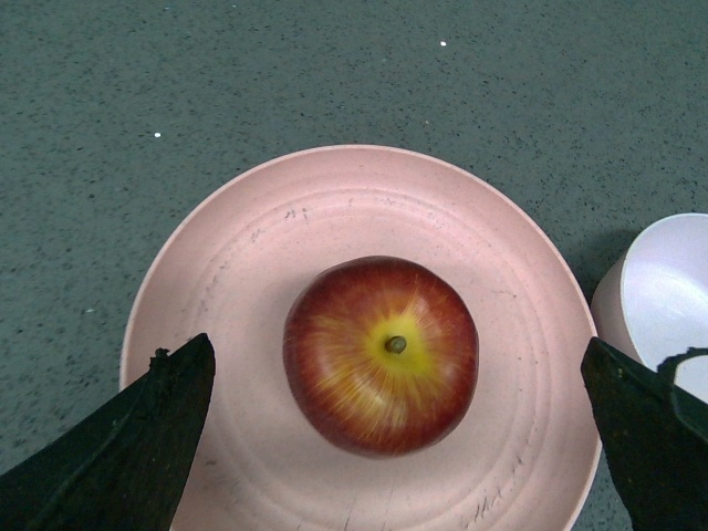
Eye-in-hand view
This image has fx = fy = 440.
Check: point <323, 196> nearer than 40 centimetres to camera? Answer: yes
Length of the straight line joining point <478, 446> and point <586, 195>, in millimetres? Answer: 182 millimetres
